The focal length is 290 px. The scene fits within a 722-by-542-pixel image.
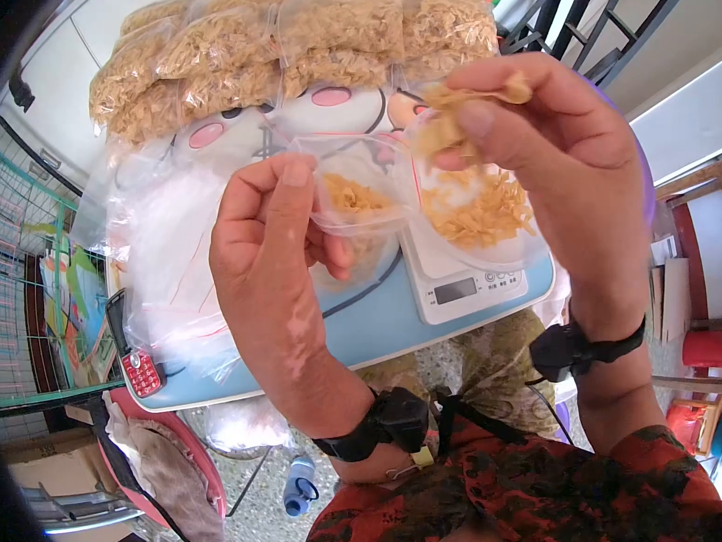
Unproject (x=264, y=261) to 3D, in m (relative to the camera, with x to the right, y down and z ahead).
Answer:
(-0.046, -0.005, 0.133)

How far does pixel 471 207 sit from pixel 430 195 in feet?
0.143

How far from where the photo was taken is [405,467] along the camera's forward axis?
22.7 cm

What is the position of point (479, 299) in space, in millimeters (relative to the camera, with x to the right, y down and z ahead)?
(126, 31, 288)

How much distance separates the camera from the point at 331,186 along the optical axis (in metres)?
0.182

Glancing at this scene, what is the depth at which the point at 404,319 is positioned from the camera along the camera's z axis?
0.990 feet

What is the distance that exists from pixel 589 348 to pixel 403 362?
20.7 centimetres

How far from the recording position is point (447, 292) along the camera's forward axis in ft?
0.927

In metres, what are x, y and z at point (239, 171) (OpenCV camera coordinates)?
(-0.073, -0.058, 0.153)

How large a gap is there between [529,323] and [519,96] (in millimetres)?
341

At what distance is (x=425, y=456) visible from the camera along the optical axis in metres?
0.229

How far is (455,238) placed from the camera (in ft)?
0.857

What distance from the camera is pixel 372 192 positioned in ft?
0.716

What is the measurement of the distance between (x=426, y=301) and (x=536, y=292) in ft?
0.486

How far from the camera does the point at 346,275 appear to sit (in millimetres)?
175

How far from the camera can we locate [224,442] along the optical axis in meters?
0.642
